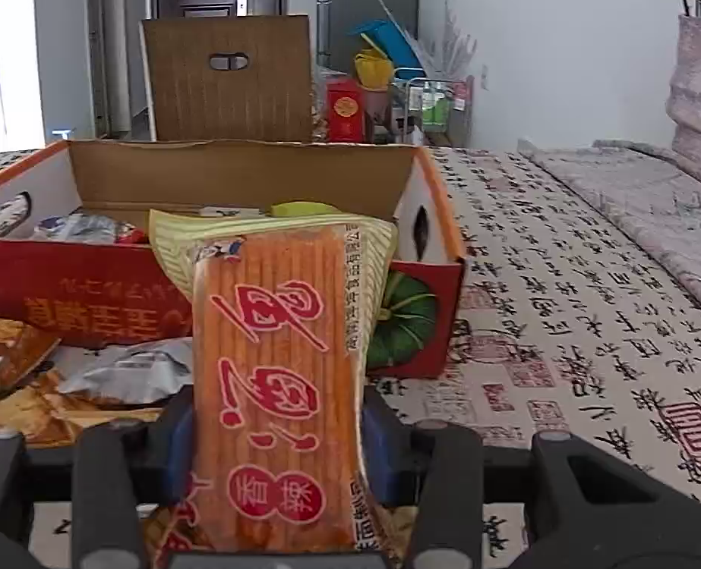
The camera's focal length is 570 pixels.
Can you estimate how far the spot at pixel x=399, y=456 is from the upright orange snack packet seen at x=277, y=339, in millimeters? Digits only.
40
Is the red box seen at x=34, y=293 further back in the scene than the upright orange snack packet seen at x=277, y=339? (Y/N)
Y
What distance is there between the spot at pixel x=252, y=479 and the red box seen at x=34, y=293, in millimeters? Digits only.
227
I need to know which of the spot at pixel x=41, y=484 and the spot at pixel x=102, y=59 is farther from the camera.
spot at pixel x=102, y=59
